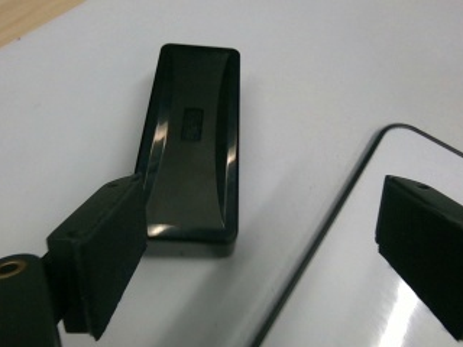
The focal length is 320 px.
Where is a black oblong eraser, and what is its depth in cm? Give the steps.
Pixel: (194, 145)
Edges: (141, 143), (238, 144)
Size in pixels = √((238 − 141)² + (144 − 143)²) = 97 px
True size ≈ 4.9 cm
Depth = focal length × true size / size in pixels = 320 × 4.9 / 97 = 16.2 cm
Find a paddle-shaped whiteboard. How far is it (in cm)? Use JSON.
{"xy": [434, 166], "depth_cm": 19.5}
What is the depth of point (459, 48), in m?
0.263
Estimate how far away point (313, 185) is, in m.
0.185
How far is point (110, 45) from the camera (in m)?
0.229
